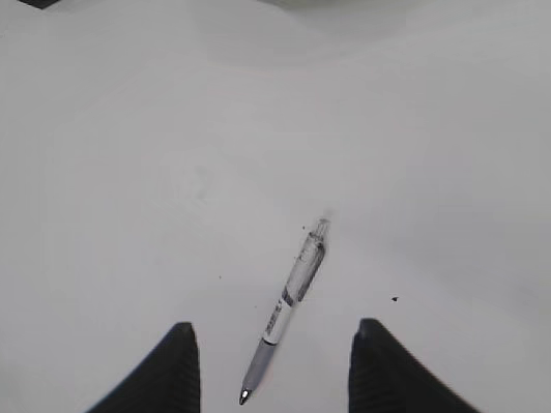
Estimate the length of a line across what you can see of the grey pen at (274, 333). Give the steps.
Physical span ≈ 15.2 cm
Opposite edges: (241, 404), (328, 221)
Span in pixels = √((328 - 241)² + (404 - 221)²) = 203 px
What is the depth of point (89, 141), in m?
0.39
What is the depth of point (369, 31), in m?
0.32
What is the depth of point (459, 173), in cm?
31.5
